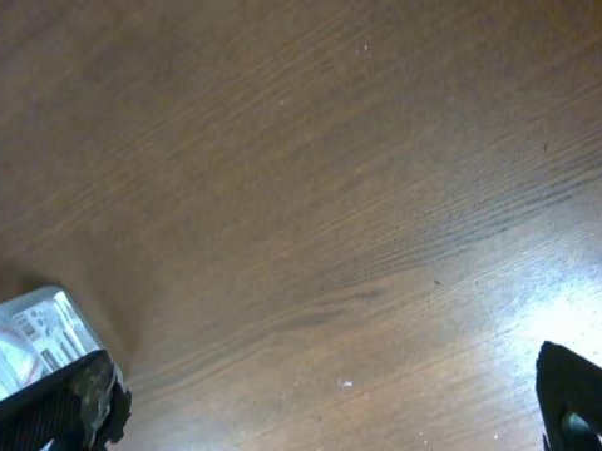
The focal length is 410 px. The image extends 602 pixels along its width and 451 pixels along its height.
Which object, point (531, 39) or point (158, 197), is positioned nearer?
point (531, 39)

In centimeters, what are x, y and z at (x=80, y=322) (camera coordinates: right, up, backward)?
(-18.9, -8.4, -35.3)

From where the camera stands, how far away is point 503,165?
29.7cm

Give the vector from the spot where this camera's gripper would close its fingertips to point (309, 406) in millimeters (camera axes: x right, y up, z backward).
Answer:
(5, -125, -262)

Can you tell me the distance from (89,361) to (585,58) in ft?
1.117

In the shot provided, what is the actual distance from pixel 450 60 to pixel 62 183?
32.3cm

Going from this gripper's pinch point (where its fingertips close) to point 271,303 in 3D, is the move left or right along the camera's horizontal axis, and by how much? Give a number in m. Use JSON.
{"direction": "left", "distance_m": 0.026}

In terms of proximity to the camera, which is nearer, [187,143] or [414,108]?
[414,108]

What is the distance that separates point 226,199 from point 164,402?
200 mm

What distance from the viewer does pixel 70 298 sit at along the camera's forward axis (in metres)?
0.363

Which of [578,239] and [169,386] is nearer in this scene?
[578,239]

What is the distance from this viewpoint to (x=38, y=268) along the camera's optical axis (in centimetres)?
36.2

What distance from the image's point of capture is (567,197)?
296 mm

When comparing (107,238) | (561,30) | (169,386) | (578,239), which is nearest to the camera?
(561,30)

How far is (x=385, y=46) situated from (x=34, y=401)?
291 millimetres

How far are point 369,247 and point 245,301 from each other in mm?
113

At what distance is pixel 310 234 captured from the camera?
0.325 meters

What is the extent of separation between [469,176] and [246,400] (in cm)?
26.8

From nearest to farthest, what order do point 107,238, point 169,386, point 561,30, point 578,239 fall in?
point 561,30
point 578,239
point 107,238
point 169,386

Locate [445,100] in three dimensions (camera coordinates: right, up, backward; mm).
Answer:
(106, 91, -293)

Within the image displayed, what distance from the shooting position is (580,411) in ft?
0.252

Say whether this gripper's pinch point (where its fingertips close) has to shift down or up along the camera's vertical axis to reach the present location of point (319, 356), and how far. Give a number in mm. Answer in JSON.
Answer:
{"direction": "down", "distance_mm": 77}

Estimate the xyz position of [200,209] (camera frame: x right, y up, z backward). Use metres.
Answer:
(-0.082, 0.013, -0.333)

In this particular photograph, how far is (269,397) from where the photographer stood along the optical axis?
36.0 cm

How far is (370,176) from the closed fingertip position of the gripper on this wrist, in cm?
23.3

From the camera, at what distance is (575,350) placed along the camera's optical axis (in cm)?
31.8

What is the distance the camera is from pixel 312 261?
0.330m
